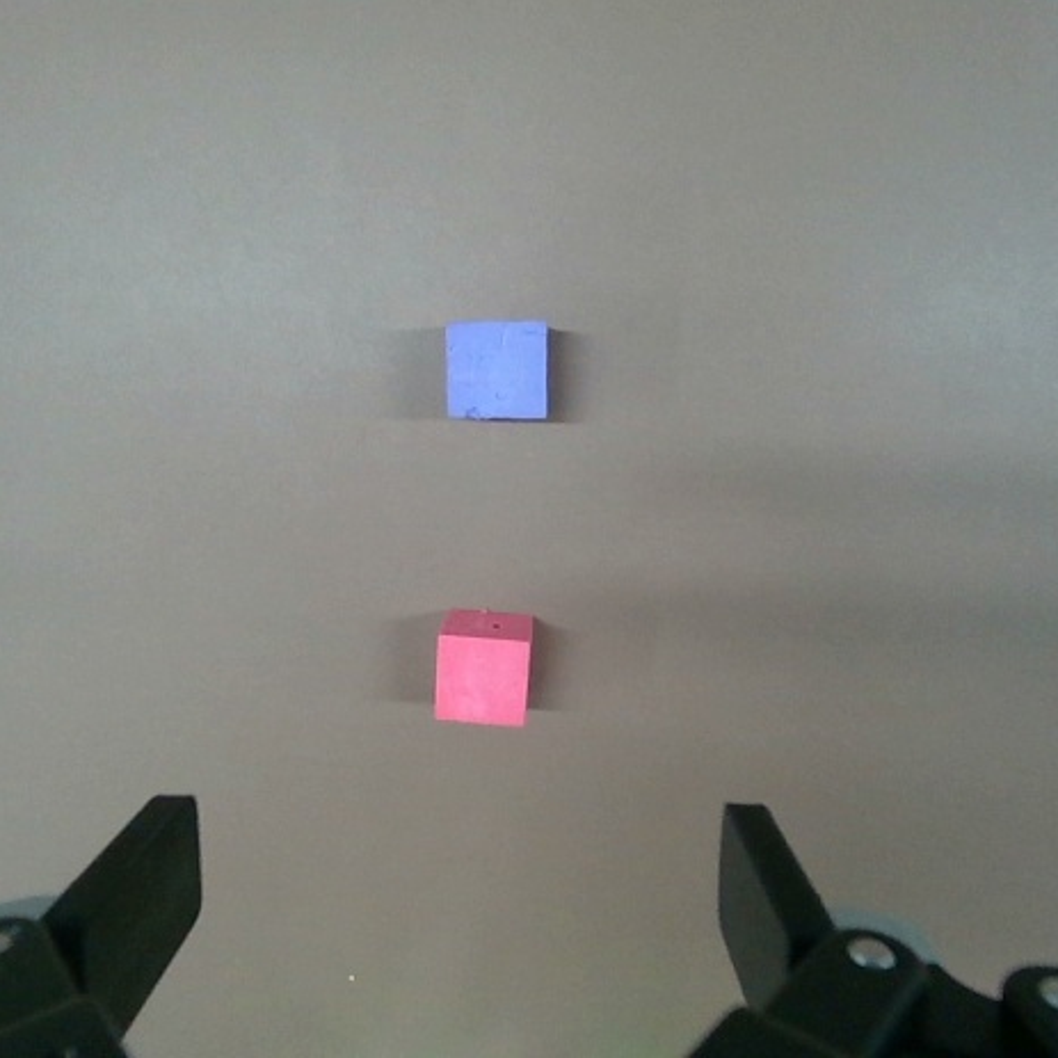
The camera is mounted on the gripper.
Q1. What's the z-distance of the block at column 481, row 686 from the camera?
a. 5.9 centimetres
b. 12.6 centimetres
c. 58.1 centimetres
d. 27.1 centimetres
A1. c

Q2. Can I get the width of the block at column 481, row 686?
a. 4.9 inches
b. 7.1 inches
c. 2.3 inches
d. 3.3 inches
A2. c

